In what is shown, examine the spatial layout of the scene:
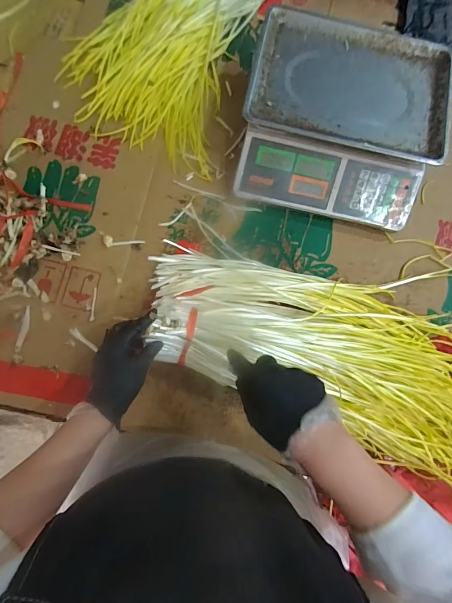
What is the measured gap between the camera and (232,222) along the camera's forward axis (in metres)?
0.636

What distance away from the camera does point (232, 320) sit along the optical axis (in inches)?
20.40

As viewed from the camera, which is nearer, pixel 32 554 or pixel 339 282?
pixel 32 554

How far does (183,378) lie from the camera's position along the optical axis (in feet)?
1.853

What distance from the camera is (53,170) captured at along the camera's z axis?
23.71 inches

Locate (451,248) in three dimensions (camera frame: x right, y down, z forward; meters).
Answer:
(0.450, -0.104, 0.677)

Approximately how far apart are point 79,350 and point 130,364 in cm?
16.3

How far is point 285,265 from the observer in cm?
62.5

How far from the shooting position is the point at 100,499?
0.928 feet

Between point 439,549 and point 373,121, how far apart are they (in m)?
0.619

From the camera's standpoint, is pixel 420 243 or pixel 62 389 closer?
pixel 62 389

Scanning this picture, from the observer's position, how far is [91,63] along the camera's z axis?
2.134ft

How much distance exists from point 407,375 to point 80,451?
49.2 cm

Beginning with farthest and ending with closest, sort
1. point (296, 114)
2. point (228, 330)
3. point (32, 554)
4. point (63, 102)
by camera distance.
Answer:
1. point (63, 102)
2. point (296, 114)
3. point (228, 330)
4. point (32, 554)

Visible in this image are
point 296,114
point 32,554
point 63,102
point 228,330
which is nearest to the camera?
point 32,554

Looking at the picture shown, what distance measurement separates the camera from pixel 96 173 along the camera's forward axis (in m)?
0.618

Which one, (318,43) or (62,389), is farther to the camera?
(318,43)

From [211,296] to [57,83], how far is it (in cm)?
51.4

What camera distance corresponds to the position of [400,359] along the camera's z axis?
542 mm

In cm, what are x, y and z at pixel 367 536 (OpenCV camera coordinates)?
(12.7, 21.2, 29.5)

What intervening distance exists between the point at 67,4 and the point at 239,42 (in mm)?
378

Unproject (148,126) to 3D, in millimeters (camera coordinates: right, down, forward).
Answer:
(-150, -335, 642)

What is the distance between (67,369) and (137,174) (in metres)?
0.378
